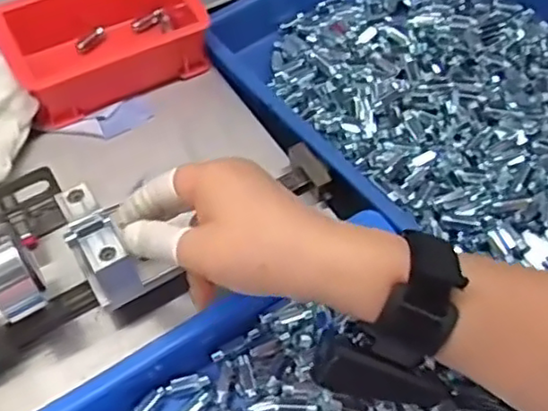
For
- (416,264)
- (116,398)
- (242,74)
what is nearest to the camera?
(416,264)

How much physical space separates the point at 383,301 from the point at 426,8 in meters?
0.36

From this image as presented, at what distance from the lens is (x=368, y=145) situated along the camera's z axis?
515 mm

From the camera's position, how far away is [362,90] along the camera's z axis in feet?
1.77

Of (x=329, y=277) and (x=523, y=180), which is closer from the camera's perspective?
(x=329, y=277)

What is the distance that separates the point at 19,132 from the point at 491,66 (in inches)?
15.12

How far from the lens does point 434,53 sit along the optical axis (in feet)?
1.85

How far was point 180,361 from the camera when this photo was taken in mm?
437

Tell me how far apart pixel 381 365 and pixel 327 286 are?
59 millimetres

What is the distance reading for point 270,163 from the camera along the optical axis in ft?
1.65

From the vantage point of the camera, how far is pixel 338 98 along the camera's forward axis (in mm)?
541

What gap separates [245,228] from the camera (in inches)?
12.87

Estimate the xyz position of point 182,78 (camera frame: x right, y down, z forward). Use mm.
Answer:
(-75, -105, 552)

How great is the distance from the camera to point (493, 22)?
56.3 centimetres

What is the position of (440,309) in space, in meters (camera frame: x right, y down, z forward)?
(0.081, 0.050, 0.318)

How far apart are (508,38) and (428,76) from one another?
9.0 centimetres

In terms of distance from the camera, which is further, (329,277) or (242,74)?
(242,74)

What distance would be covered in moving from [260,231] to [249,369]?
0.13 m

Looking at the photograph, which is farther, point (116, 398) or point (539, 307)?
point (116, 398)

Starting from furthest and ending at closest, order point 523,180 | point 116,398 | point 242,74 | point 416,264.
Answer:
point 242,74 > point 523,180 > point 116,398 > point 416,264

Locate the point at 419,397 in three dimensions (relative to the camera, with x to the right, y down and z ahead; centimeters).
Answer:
(7.9, 10.4, 35.9)

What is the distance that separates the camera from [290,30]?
603 millimetres

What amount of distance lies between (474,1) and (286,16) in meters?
0.18
